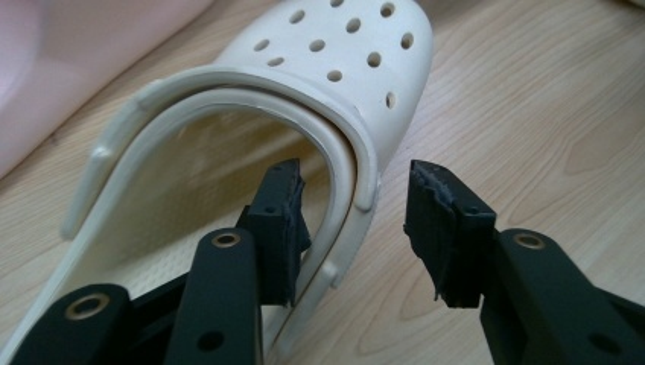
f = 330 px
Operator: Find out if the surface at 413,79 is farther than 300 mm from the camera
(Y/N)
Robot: N
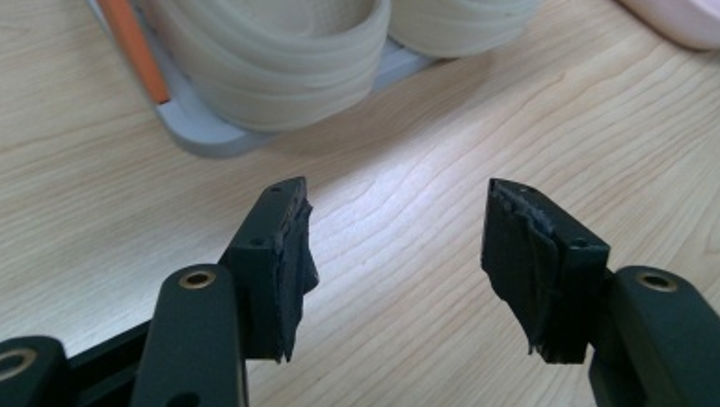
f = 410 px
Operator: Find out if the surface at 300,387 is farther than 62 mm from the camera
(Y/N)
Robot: Y
